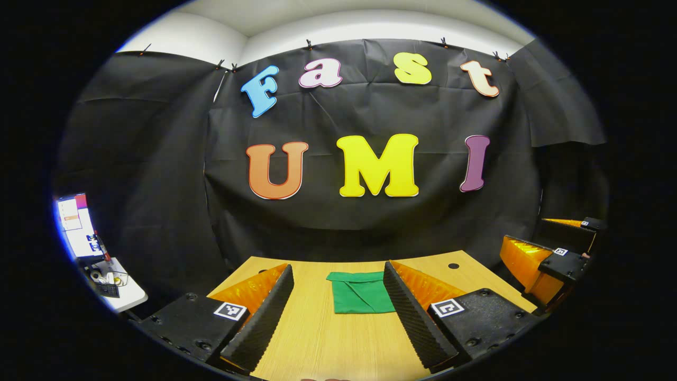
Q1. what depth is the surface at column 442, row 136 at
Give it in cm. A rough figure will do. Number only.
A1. 57

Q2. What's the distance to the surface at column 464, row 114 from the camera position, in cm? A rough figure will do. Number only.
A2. 55

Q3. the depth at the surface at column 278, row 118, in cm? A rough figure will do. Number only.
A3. 64

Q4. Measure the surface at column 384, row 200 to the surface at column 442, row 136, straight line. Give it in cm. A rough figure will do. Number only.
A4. 40

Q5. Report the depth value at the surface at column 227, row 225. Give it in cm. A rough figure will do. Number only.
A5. 71

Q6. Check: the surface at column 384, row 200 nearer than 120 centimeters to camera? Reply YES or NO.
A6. YES

